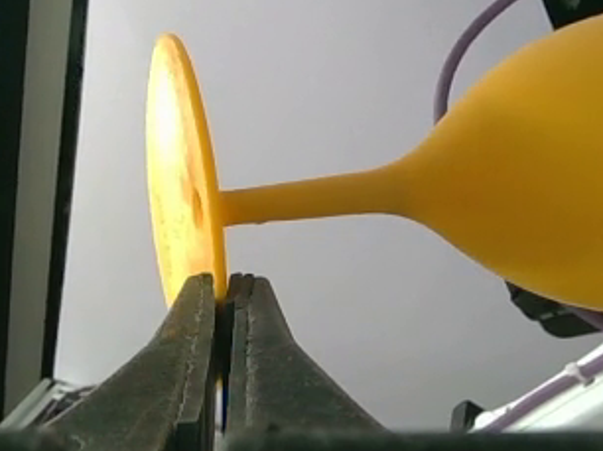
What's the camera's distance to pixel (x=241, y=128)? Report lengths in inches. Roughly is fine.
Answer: Approx. 33 inches.
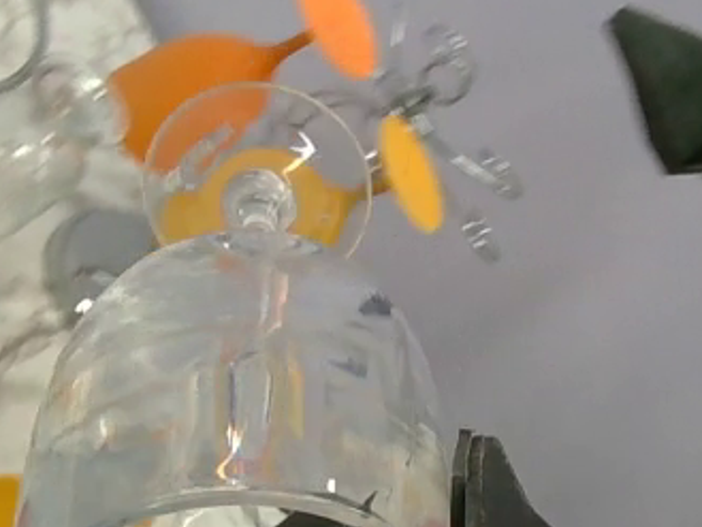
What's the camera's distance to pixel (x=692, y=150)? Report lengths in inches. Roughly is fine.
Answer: Approx. 16 inches.
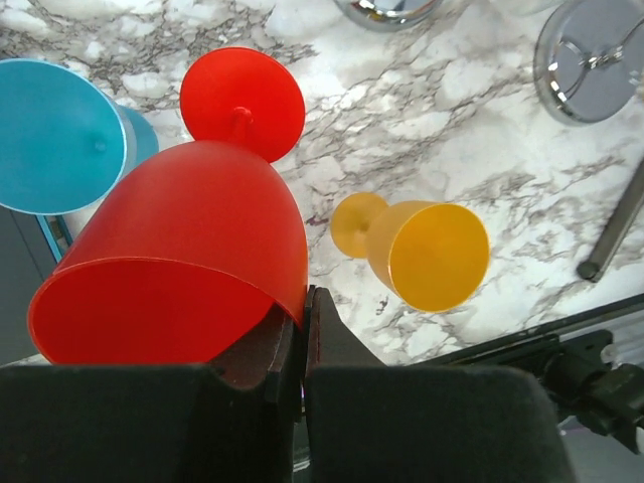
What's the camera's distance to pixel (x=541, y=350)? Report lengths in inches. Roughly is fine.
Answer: Approx. 22 inches.
